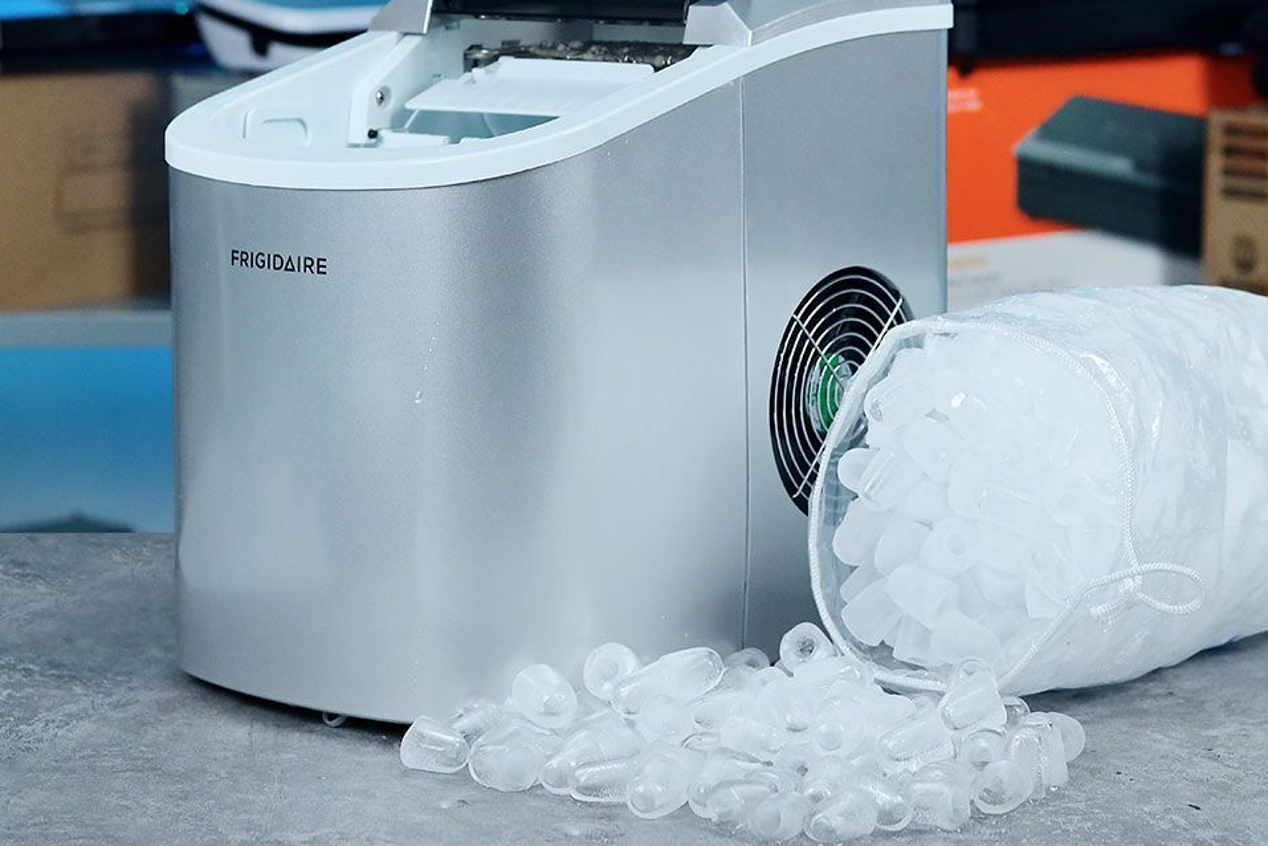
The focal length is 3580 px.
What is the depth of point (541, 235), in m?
1.729
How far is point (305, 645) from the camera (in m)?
1.763
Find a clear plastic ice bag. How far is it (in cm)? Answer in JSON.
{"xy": [1120, 484], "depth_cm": 170.9}
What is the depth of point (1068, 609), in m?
1.712
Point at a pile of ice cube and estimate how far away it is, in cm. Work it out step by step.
Position in the image: (974, 507)
Edge pixels: (918, 666), (1030, 348)
Size in pixels = sqrt((1030 - 918)^2 + (666 - 348)^2) = 337 px
Actual size: about 16.4 cm
Distance from the camera = focal length * actual size / size in pixels = 3580 * 16.4 / 337 = 174.2 cm
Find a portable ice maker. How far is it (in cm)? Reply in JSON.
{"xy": [557, 218], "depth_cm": 173.2}
